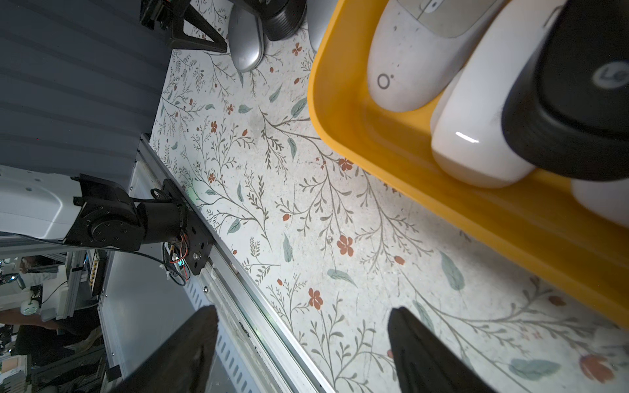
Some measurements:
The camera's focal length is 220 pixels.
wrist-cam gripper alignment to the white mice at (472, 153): Right by 0.100m / up by 0.048m
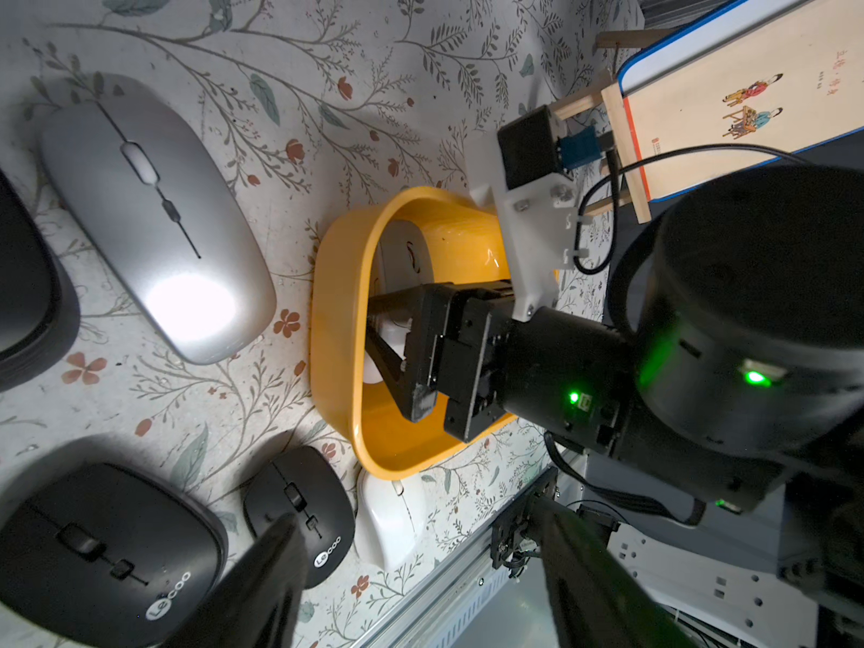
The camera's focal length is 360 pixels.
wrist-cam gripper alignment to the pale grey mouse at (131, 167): Left by 0.110m / up by 0.075m
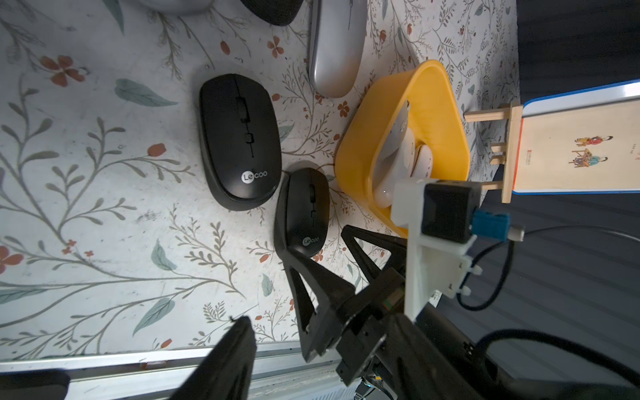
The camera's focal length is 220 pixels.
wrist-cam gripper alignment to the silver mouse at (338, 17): Right by 0.017m / up by 0.131m
